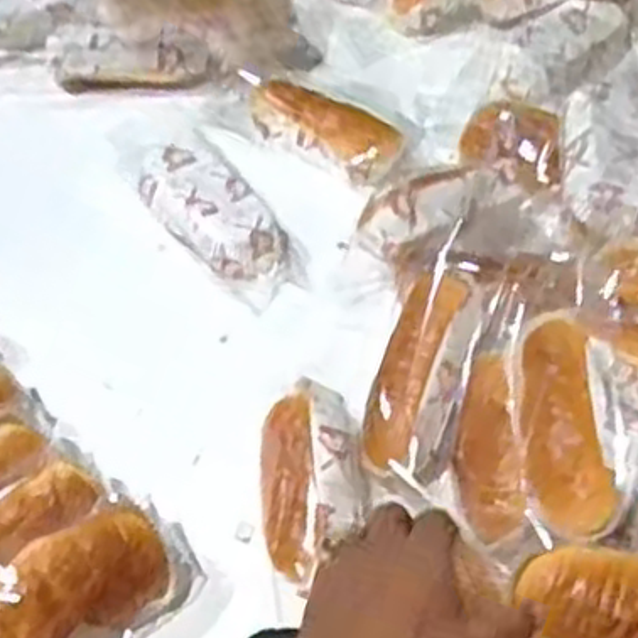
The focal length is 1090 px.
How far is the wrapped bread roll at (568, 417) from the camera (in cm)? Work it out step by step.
Edge pixels: (539, 320), (588, 541)
True size ≈ 14.2 cm
Size in pixels = √((588 - 539)² + (541 - 320)²) = 226 px
Depth = focal length × true size / size in pixels = 1090 × 14.2 / 226 = 68.5 cm
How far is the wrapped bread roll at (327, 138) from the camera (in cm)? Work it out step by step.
Edge pixels: (252, 88), (395, 163)
True size ≈ 14.0 cm
Size in pixels = √((395 - 252)² + (163 - 88)²) = 161 px
Depth = focal length × true size / size in pixels = 1090 × 14.0 / 161 = 94.8 cm
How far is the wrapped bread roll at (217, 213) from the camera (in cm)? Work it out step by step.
Edge pixels: (151, 150), (284, 283)
True size ≈ 15.3 cm
Size in pixels = √((284 - 151)² + (283 - 150)²) = 188 px
Depth = focal length × true size / size in pixels = 1090 × 15.3 / 188 = 88.7 cm
